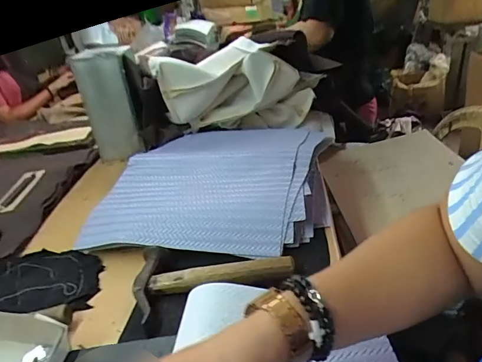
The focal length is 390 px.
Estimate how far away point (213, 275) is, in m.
0.489
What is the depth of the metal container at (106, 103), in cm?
86.2
